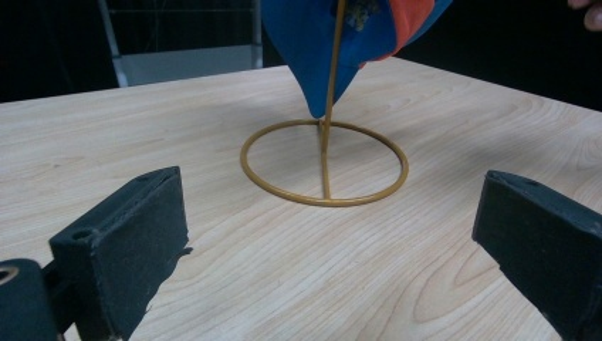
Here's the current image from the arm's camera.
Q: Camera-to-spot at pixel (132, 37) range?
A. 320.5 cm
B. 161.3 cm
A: B.
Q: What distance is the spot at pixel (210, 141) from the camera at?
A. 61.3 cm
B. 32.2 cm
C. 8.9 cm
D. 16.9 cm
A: B.
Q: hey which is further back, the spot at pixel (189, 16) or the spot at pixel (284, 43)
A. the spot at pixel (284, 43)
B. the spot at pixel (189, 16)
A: B.
